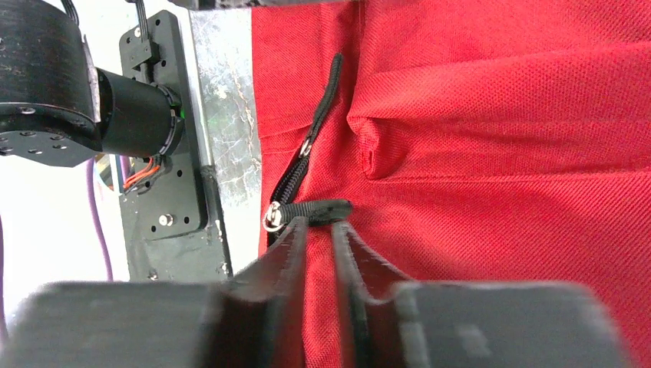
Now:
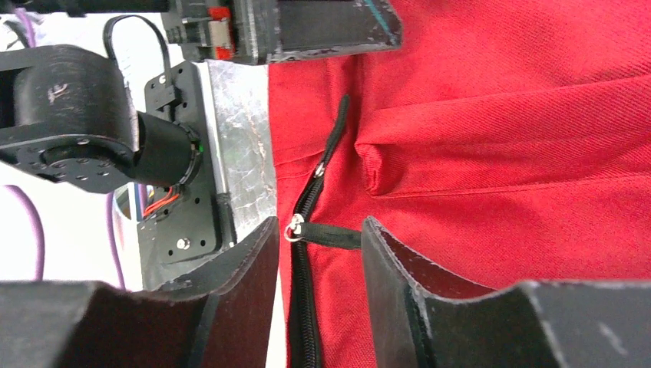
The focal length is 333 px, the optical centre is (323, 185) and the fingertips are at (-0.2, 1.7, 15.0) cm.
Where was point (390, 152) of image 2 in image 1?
[391, 127]
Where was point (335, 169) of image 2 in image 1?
[324, 147]
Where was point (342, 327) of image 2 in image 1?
[327, 334]
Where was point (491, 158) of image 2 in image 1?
[520, 140]
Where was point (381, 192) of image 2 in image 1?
[378, 175]
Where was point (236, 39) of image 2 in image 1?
out of view
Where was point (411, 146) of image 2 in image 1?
[418, 122]
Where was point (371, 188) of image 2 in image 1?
[366, 171]
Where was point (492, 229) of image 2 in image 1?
[515, 229]
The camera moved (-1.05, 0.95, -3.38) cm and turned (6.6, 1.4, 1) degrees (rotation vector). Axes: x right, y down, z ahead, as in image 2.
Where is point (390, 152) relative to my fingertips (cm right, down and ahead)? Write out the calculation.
Same point in image 1: (391, 127)
Lens distortion: small
With the camera's turn undone = (391, 127) rotated by (-6.6, -1.4, -1) degrees = (381, 165)
Shift in y = 165 - 152 = 13 px
Pixels from centre = 165 - 185 = -20 px
Depth = (focal length * move down - pixels from centre * move ahead) / shift = (333 * 0.95 - (-20) * (-3.38)) / 13 = (316.35 - 67.6) / 13 = 248.75 / 13 = 19.1 cm
Right of the camera = (x - centre x) * depth / focal length = (390 - 323) * 19.1 / 333 = 3.8 cm
Down from the camera = (y - centre y) * depth / focal length = (152 - 185) * 19.1 / 333 = -1.9 cm
Offset = (right, down, depth) - fingertips = (3.8, -1.9, 19.1) - (-0.2, 1.7, 15.0) = (4.0, -3.6, 4.1) cm
Between the fingers? no
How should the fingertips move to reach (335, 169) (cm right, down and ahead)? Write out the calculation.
Same point in image 1: (324, 147)
Lens distortion: small
With the camera's turn undone = (324, 147) rotated by (-6.6, -1.4, -1) degrees = (316, 186)
Shift in x = 316 - 335 = -19 px
Pixels from centre = 316 - 323 = -7 px
Depth = (focal length * move right - pixels from centre * move ahead) / shift = (333 * (-1.05) - (-7) * (-3.38)) / (-19) = (-349.65 - 23.66) / (-19) = -373.31 / (-19) = 19.6 cm
Right of the camera = (x - centre x) * depth / focal length = (335 - 323) * 19.6 / 333 = 0.7 cm
Down from the camera = (y - centre y) * depth / focal length = (169 - 185) * 19.6 / 333 = -0.9 cm
Offset = (right, down, depth) - fingertips = (0.7, -0.9, 19.6) - (-0.2, 1.7, 15.0) = (0.9, -2.6, 4.6) cm
Between the fingers? no
